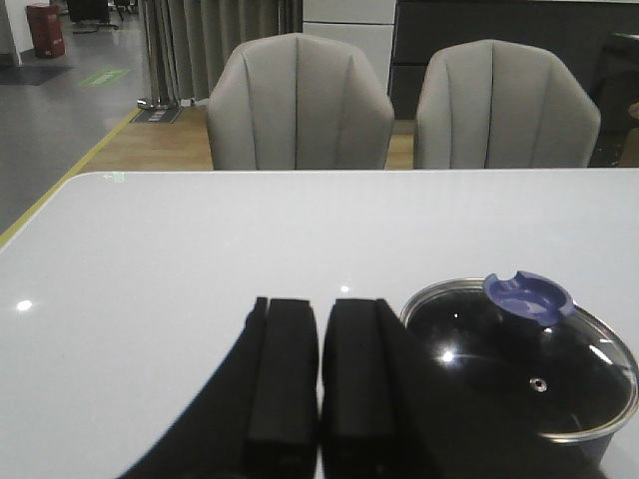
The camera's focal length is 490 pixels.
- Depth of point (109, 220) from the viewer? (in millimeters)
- 705 millimeters
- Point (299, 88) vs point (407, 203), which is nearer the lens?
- Point (407, 203)
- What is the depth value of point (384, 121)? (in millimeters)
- 1238 millimeters
